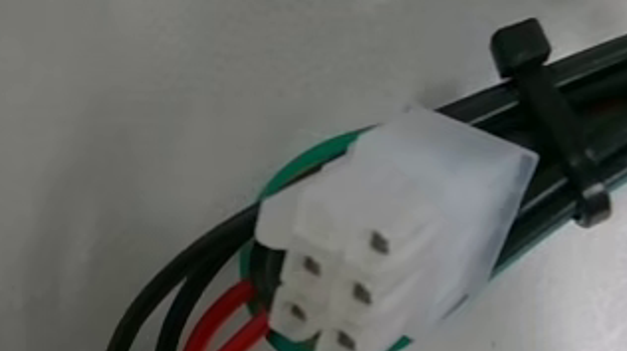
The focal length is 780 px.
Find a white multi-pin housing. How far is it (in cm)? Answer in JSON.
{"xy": [413, 219], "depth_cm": 5.3}
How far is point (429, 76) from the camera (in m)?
0.085
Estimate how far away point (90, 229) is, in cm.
8.7
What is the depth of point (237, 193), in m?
0.087
